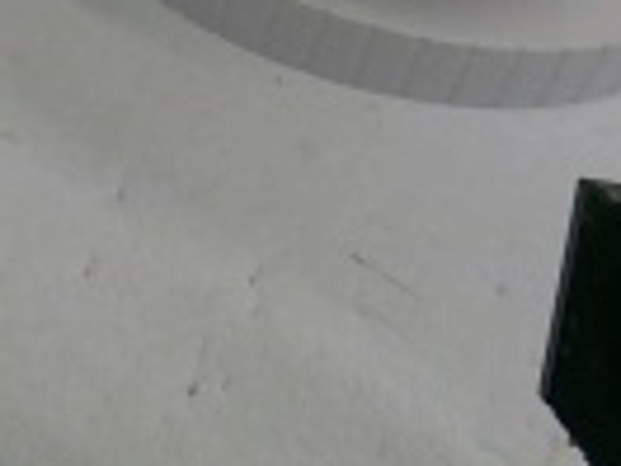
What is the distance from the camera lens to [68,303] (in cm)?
15.9

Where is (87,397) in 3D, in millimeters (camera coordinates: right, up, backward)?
(-33, -24, -148)

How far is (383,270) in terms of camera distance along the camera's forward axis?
0.603 feet

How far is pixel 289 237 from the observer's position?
7.19 inches

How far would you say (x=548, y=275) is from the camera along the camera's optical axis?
19.4 centimetres

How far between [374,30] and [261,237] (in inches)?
2.15

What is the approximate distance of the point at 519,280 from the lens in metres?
0.191

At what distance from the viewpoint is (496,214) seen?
0.202 m

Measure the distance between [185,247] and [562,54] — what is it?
94 millimetres

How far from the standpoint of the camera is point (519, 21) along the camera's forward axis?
0.225 meters

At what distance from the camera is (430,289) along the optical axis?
0.184 metres

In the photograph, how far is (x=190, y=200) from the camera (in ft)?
0.597

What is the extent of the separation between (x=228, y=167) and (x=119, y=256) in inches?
1.25

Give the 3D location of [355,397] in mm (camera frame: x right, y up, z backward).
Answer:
(6, -26, -163)

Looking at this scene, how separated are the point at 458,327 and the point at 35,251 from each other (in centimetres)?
7.2

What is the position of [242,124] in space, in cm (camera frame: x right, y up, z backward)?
(-1.4, 2.1, -19.9)
